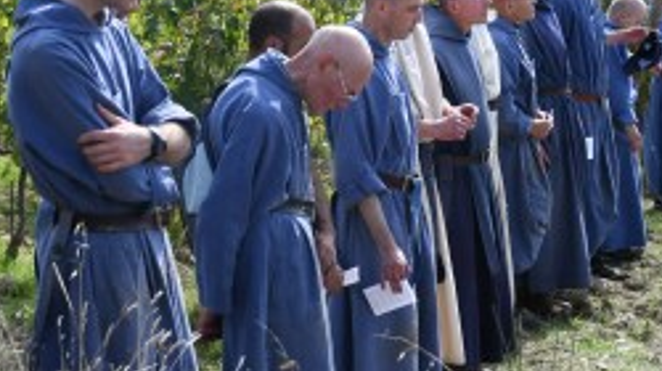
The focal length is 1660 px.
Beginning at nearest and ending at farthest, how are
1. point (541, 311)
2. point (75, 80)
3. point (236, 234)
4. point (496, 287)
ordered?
1. point (75, 80)
2. point (236, 234)
3. point (496, 287)
4. point (541, 311)

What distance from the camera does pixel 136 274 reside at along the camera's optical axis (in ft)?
16.4

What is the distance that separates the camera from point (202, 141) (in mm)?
6029

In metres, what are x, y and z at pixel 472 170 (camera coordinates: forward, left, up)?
(8.47, -0.72, 0.07)

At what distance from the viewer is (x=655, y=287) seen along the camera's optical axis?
11.0 metres

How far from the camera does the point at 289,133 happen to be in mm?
5760

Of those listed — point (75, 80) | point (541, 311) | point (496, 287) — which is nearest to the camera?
point (75, 80)

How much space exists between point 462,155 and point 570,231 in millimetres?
2055

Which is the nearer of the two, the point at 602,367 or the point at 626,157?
the point at 602,367

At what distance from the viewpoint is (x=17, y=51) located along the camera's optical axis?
15.7ft

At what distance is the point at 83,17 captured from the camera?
484 cm

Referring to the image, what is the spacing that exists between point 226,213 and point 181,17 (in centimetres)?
506

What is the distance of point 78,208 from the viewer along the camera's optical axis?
196 inches

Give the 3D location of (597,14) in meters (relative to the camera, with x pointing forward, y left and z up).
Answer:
(10.40, -1.68, 1.08)

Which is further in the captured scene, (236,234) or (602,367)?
(602,367)

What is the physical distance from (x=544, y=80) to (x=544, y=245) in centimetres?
103

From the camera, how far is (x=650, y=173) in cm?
1356

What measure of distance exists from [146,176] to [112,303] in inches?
15.7

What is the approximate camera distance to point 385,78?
694 cm

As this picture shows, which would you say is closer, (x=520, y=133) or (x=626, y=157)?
(x=520, y=133)

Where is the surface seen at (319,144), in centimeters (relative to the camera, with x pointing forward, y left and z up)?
(1142, 8, 28)

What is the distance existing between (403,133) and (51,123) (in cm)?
252

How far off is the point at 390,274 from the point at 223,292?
3.88ft
